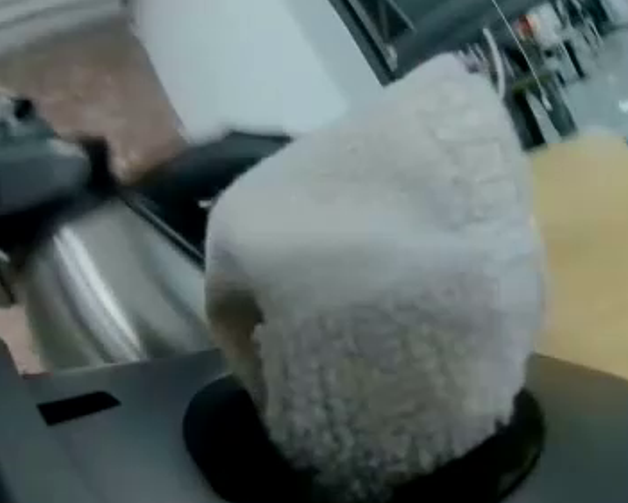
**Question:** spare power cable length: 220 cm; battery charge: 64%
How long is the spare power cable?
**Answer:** The spare power cable is 220 cm long.

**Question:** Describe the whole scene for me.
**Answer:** A crumpled off-white textured cloth fills the middle of the view, sitting over a dark rounded shape on a grey surface. To the left there's a blurry dark mechanism and a shiny metallic curved object, with a yellow area on the right. The background is a tilted, blurry room with a white panel and some clutter at the top right.

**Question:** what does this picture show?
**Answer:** A close-up wrist-camera view of a bunched-up whitish fabric in front of a grey surface, with a blurry room behind it.

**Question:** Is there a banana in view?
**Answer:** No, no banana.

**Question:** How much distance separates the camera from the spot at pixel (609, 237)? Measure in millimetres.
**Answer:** roughly 152 mm

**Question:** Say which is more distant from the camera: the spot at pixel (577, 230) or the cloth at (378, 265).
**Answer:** the spot at pixel (577, 230)

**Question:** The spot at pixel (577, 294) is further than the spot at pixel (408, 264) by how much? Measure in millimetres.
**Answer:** roughly 96 mm

